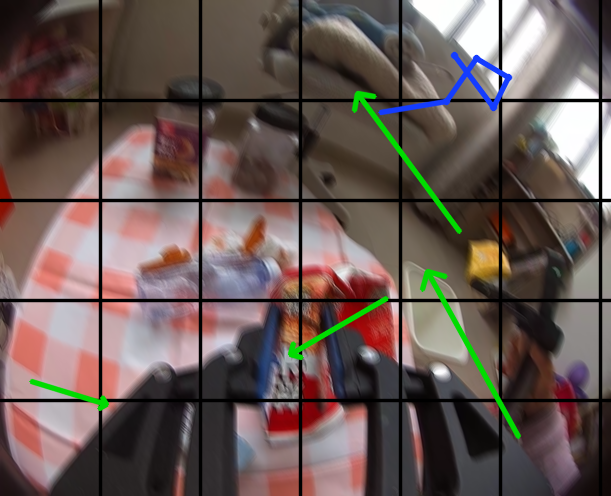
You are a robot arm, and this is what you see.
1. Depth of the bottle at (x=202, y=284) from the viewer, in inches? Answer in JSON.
{"result_in": 10.8}
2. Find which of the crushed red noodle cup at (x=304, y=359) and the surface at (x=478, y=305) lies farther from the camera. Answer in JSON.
{"result": "surface at (x=478, y=305)"}
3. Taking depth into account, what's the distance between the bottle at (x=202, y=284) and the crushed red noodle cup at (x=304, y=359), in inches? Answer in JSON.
{"result_in": 8.5}
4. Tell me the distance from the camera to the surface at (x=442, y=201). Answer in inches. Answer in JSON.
{"result_in": 51.7}
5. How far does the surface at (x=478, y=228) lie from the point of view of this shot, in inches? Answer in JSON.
{"result_in": 55.6}
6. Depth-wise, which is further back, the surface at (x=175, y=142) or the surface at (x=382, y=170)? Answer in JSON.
{"result": "surface at (x=382, y=170)"}
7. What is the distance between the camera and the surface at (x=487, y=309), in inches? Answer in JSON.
{"result_in": 43.7}
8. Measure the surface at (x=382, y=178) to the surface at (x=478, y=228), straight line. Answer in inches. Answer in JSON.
{"result_in": 34.0}
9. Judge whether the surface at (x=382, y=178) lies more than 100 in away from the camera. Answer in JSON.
{"result": false}
